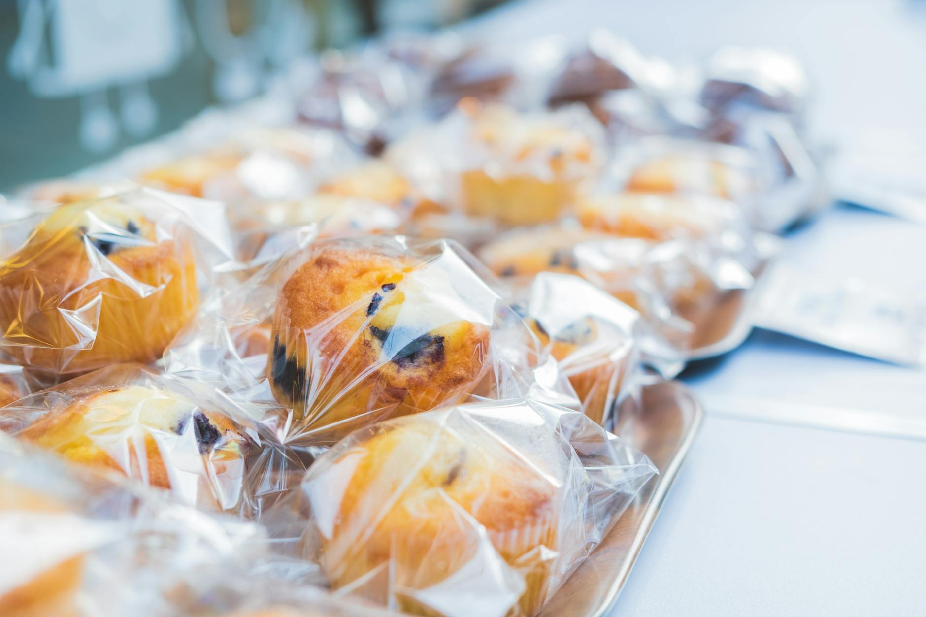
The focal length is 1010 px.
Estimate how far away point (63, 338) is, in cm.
33.5
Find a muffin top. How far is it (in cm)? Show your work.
Position in the image: (426, 486)
Edges: (313, 496), (552, 481)
Size in the image = √((552 − 313)² + (496 − 481)²) = 239 px
Actual size ≈ 6.8 cm
Distance = focal length × actual size ÷ size in the image = 1010 × 6.8 ÷ 239 = 28.7 cm
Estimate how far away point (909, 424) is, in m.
0.421
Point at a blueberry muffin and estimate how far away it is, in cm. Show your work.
Position in the image: (145, 437)
Edges: (43, 415), (243, 460)
Size in the image = √((243 − 43)² + (460 − 415)²) = 205 px
Actual size ≈ 6.0 cm
Distance = focal length × actual size ÷ size in the image = 1010 × 6.0 ÷ 205 = 29.6 cm
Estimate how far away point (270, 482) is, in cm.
31.9
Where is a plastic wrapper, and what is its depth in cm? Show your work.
Position in the image: (362, 339)
Edges: (168, 350), (529, 334)
Size in the image = √((529 − 168)² + (350 − 334)²) = 361 px
Actual size ≈ 11.7 cm
Distance = focal length × actual size ÷ size in the image = 1010 × 11.7 ÷ 361 = 32.7 cm
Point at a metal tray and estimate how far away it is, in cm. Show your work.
Position in the image: (636, 523)
Edges: (580, 613), (686, 389)
Size in the image = √((686 − 580)² + (613 − 389)²) = 248 px
Actual size ≈ 8.2 cm
Distance = focal length × actual size ÷ size in the image = 1010 × 8.2 ÷ 248 = 33.4 cm
